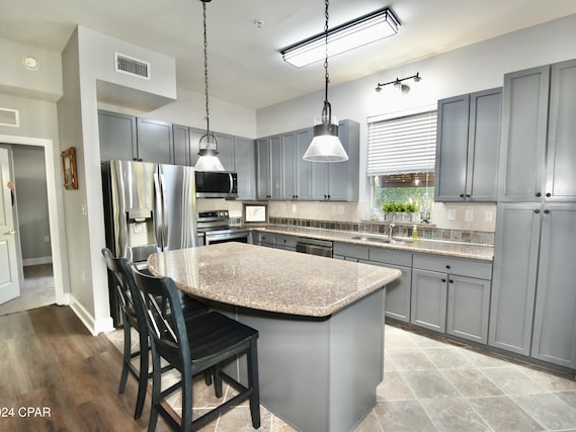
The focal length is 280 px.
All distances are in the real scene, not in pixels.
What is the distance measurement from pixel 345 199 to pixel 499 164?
1.72 meters

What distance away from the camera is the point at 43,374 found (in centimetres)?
229

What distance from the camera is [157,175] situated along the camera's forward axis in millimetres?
3141

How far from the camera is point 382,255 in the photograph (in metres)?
2.87

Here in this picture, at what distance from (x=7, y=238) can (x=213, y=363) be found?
3.91m

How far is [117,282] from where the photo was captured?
1869 millimetres

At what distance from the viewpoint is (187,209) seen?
11.2 feet

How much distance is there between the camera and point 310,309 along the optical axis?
114cm

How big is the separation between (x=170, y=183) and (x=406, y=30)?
2890 mm

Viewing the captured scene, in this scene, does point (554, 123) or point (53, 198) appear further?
point (53, 198)

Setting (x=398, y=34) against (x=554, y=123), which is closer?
(x=554, y=123)

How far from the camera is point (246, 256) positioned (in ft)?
7.23

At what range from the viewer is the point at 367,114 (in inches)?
142

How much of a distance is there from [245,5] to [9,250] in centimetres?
408

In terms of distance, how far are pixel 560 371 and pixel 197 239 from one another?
12.3ft

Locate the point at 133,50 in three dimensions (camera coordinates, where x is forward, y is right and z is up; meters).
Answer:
(2.98, -1.60, 1.72)

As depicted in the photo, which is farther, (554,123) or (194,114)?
(194,114)

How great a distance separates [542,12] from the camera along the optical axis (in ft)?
7.27

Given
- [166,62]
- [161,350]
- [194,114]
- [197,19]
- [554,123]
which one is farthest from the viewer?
[194,114]

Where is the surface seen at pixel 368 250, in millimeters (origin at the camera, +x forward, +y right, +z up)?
(2974, 881, -372)

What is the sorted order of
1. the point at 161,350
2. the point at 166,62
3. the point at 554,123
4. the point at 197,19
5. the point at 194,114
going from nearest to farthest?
1. the point at 161,350
2. the point at 554,123
3. the point at 197,19
4. the point at 166,62
5. the point at 194,114

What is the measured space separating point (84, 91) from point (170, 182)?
3.67 feet

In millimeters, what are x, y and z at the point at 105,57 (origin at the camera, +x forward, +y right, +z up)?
(2813, -1767, 1548)
